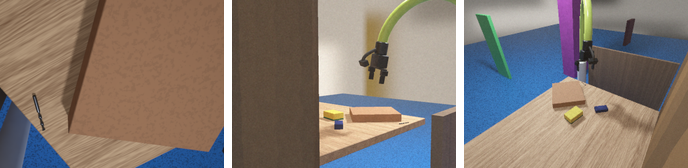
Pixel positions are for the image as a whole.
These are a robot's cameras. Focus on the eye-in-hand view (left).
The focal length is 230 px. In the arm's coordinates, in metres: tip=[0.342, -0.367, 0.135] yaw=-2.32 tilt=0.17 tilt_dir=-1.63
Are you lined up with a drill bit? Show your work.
Drill bit: pixel (38, 111)
Where the gripper would land: (74, 23)
Offset right in the image ≈ -0.049 m
Offset up in the image ≈ -0.104 m
Image right, in the arm's axes = (cos(yaw), sin(yaw)) = (cos(-2.32), sin(-2.32)) = (-0.681, -0.732)
Image up, in the arm's axes = (-sin(yaw), cos(yaw)) = (0.732, -0.681)
Move = offset right · image right + offset up · image up = -0.049 · (-0.681, -0.732) + (-0.104) · (0.732, -0.681) = (-0.043, 0.107) m
New position = tip + move = (0.342, -0.367) + (-0.043, 0.107) = (0.299, -0.260) m
Length of the move = √((-0.043)² + 0.107²) = 0.115 m
Lined up (within 0.02 m)? 0.115 ≥ 0.02, so no
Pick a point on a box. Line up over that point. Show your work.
Box: pixel (154, 63)
Where the gripper would land: (74, 23)
Offset right in the image ≈ 0.080 m
Offset up in the image ≈ -0.039 m
Image right, in the arm's axes = (cos(yaw), sin(yaw)) = (cos(-2.32), sin(-2.32)) = (-0.681, -0.732)
Image up, in the arm's axes = (-sin(yaw), cos(yaw)) = (0.732, -0.681)
Move = offset right · image right + offset up · image up = 0.080 · (-0.681, -0.732) + (-0.039) · (0.732, -0.681) = (-0.083, -0.032) m
New position = tip + move = (0.342, -0.367) + (-0.083, -0.032) = (0.259, -0.399) m
Length of the move = √((-0.083)² + (-0.032)²) = 0.089 m
Lined up before the move (within 0.02 m)? 0.089 ≥ 0.02, so no
